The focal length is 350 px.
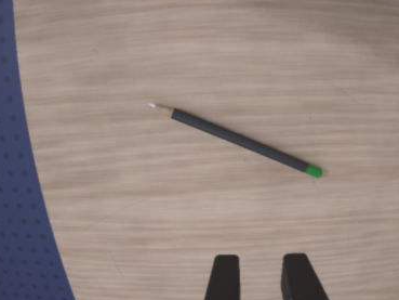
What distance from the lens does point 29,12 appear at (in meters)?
0.212

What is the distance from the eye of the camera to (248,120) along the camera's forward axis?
232 mm

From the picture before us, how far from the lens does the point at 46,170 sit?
0.251 m

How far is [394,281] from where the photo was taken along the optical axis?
0.906ft

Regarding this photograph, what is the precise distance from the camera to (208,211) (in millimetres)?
256

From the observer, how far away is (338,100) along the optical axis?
22.4 centimetres
